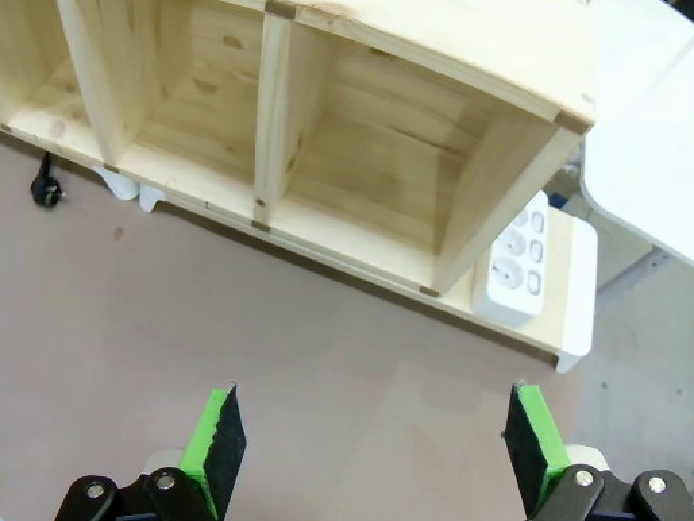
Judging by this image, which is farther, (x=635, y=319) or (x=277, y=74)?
(x=635, y=319)

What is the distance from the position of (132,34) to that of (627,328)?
1.888 m

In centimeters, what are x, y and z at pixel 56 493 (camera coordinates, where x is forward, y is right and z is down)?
(39.5, -29.7, 23.4)

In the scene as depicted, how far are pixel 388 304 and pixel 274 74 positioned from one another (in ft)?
1.031

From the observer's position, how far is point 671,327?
1.739m

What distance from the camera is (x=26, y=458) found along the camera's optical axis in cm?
40.2

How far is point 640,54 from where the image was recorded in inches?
41.03

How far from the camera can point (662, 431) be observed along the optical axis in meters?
1.518

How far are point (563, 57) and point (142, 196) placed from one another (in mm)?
464

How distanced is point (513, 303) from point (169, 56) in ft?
1.546

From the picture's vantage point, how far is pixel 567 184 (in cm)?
124.1

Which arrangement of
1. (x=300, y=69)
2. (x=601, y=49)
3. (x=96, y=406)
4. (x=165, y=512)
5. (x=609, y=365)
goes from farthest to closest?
(x=609, y=365), (x=601, y=49), (x=96, y=406), (x=300, y=69), (x=165, y=512)

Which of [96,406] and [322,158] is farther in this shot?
[322,158]

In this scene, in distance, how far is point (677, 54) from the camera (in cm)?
112.1

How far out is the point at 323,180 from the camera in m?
0.533

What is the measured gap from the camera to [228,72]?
22.61 inches

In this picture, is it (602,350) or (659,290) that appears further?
(659,290)

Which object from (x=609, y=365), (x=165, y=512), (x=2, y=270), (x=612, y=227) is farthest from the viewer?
(x=612, y=227)

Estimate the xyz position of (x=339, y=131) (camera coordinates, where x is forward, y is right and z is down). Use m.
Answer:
(0.568, -0.009, -0.153)

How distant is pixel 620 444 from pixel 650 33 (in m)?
1.373

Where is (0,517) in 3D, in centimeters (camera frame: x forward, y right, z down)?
(36.5, -36.3, 26.5)

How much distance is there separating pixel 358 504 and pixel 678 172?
2.916 feet

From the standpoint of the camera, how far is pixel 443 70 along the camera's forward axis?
27.4 centimetres
